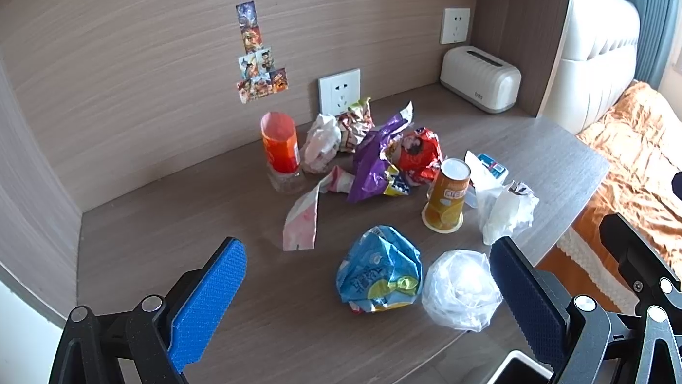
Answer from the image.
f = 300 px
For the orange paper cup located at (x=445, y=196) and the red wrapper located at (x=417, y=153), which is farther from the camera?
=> The red wrapper.
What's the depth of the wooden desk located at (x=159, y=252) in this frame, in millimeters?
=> Around 327 millimeters.
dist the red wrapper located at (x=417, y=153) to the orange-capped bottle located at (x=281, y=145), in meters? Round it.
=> Around 0.18 meters.
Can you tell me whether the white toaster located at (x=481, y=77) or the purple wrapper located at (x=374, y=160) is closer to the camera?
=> The purple wrapper.
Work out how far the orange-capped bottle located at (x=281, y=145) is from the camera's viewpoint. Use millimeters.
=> Around 357 millimeters.
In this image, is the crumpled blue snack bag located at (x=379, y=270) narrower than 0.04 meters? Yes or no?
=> No.
